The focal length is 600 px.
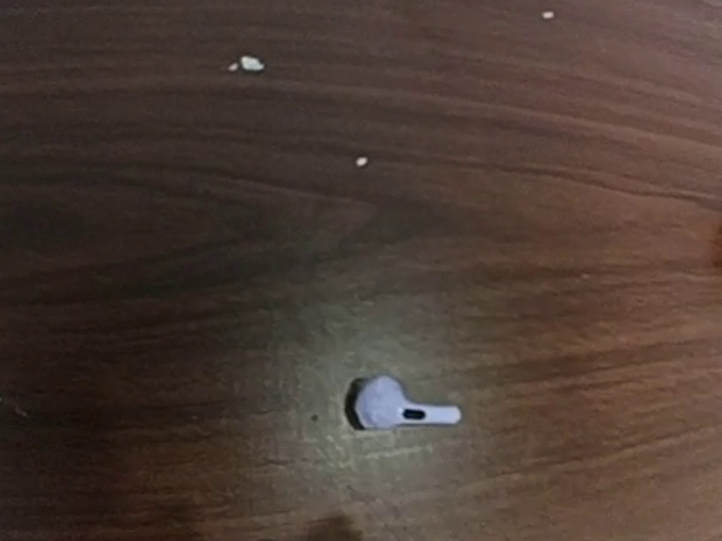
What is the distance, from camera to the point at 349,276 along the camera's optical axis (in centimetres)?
19.5

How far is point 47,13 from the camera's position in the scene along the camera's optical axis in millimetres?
197

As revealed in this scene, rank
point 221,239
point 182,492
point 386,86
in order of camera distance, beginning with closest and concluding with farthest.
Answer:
1. point 182,492
2. point 221,239
3. point 386,86

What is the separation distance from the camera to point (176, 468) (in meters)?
0.167

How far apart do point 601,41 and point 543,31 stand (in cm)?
3.3

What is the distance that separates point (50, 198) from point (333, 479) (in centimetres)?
12.8

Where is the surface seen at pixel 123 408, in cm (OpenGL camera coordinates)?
(-7.2, -4.1, -16.9)

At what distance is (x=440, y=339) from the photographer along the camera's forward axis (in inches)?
7.72

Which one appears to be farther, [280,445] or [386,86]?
[386,86]

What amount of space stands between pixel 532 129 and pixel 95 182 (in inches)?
6.51

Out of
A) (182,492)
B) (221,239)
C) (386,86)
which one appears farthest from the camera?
(386,86)

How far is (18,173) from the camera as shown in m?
0.180

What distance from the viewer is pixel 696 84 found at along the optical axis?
263 millimetres

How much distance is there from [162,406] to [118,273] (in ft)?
0.143

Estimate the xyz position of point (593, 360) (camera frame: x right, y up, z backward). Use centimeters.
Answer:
(8.5, -3.3, -20.7)

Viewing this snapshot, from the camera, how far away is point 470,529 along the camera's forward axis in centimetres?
18.0

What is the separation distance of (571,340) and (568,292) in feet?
0.059

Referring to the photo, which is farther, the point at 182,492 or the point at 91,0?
the point at 91,0

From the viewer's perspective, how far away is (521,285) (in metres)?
0.208

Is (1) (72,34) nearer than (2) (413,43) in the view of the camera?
Yes

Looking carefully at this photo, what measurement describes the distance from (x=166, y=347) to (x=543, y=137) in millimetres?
162

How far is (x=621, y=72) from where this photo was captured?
0.251 meters

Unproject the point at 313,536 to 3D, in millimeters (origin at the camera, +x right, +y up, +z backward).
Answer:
(-16, -81, -170)
